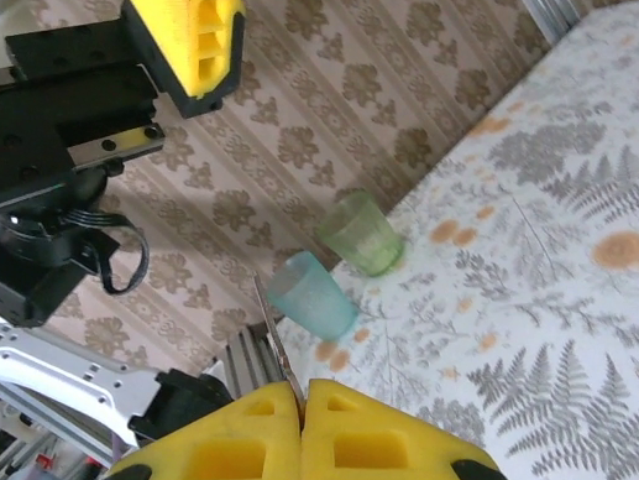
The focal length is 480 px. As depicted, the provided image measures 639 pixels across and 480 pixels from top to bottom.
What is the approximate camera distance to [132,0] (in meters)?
0.198

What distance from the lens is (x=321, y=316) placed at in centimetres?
57.9

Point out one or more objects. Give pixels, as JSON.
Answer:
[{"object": "key", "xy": [279, 351]}]

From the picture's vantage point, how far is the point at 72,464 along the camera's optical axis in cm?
86.3

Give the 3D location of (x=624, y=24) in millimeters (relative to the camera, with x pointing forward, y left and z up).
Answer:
(651, -408, 289)

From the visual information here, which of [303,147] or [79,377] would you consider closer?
[79,377]

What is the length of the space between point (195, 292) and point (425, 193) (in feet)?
1.270

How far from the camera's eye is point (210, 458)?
0.072m

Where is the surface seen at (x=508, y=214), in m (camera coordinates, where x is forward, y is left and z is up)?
(0.541, -0.208, 0.028)

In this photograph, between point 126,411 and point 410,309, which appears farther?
point 410,309

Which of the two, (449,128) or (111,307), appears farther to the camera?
(449,128)

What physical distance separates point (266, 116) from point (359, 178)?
183 mm

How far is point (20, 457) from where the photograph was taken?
1082 millimetres

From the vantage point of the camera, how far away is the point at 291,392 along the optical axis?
8.5 cm

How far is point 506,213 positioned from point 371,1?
40.1cm

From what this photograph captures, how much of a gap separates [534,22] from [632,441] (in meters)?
0.725

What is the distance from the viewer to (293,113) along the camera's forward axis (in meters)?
0.738

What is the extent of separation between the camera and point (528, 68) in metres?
0.831
